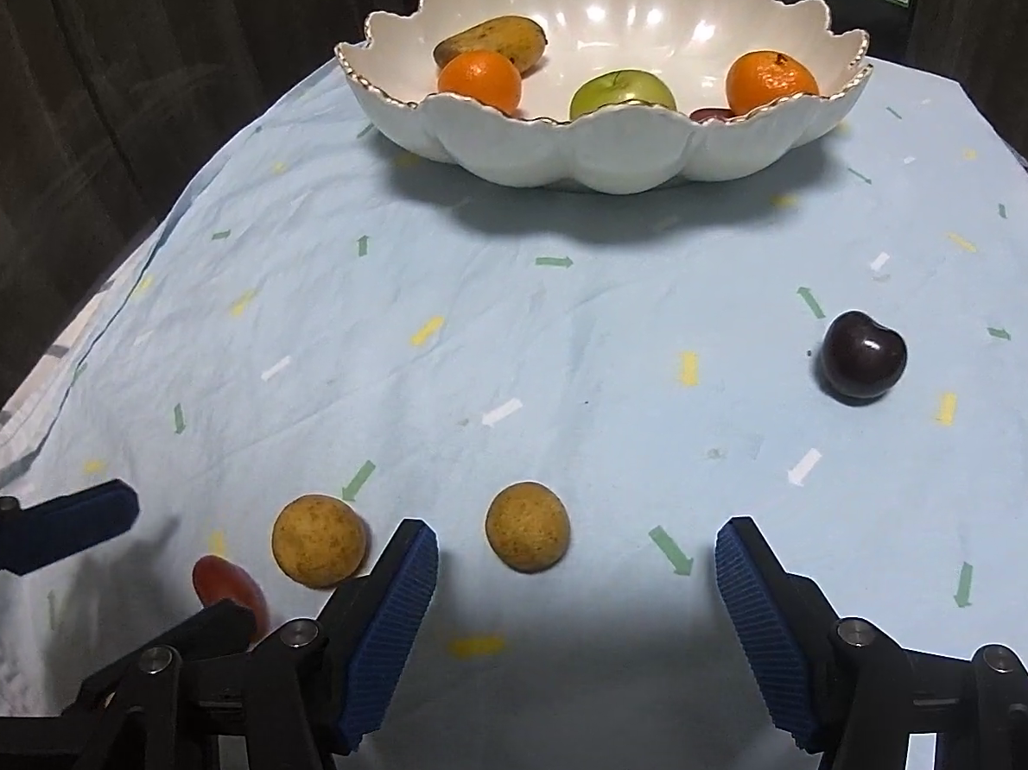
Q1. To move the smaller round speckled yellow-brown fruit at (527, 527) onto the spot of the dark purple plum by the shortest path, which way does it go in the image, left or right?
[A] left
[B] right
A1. B

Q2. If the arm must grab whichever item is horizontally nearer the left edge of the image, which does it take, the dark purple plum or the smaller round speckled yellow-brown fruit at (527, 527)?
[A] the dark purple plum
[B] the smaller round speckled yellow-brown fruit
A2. B

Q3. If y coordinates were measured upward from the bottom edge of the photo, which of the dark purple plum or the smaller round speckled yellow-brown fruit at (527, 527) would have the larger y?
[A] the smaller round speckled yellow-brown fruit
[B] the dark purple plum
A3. B

